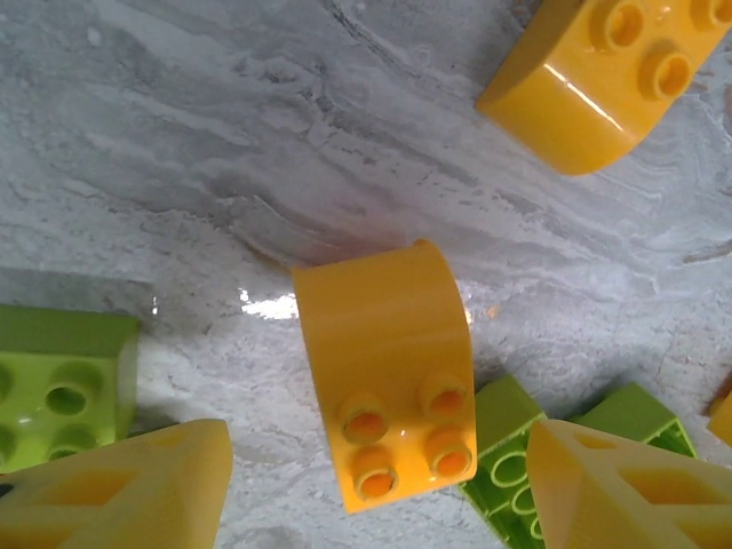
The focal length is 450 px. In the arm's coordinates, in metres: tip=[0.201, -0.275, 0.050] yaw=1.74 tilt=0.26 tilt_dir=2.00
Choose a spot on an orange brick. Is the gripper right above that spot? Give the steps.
Orange brick: at (389, 379)
Spot straight below the gripper: (377, 443)
Gap right in the picture ≈ 0.001 m
Gap up in the picture ≈ 0.018 m
Picture right, in the arm's axes = (cos(yaw), sin(yaw)) = (cos(1.74), sin(1.74)) = (-0.168, 0.986)
Picture up, in the arm's axes = (-sin(yaw), cos(yaw)) = (-0.986, -0.168)
Move = gap right * picture right + gap up * picture up = 0.001 * (-0.168, 0.986) + 0.018 * (-0.986, -0.168) = (-0.018, -0.002) m
Target = tip + move = (0.201, -0.275) + (-0.018, -0.002) = (0.183, -0.277) m
Length of the move = sqrt((-0.018)^2 + (-0.002)^2) = 0.018 m
Lined up (within 0.02 m)? 0.018 < 0.02, so yes
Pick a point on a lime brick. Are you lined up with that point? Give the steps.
Lime brick: at (57, 390)
Spot straight below the gripper: (377, 443)
Gap right in the picture ≈ -0.065 m
Gap up in the picture ≈ 0.011 m
Picture right, in the arm's axes = (cos(yaw), sin(yaw)) = (cos(1.74), sin(1.74)) = (-0.168, 0.986)
Picture up, in the arm's axes = (-sin(yaw), cos(yaw)) = (-0.986, -0.168)
Move = gap right * picture right + gap up * picture up = -0.065 * (-0.168, 0.986) + 0.011 * (-0.986, -0.168) = (0.000, -0.066) m
Target = tip + move = (0.201, -0.275) + (0.000, -0.066) = (0.201, -0.341) m
Length of the move = sqrt(0.000^2 + (-0.066)^2) = 0.066 m
Lined up (within 0.02 m)? 0.066 >= 0.02, so no
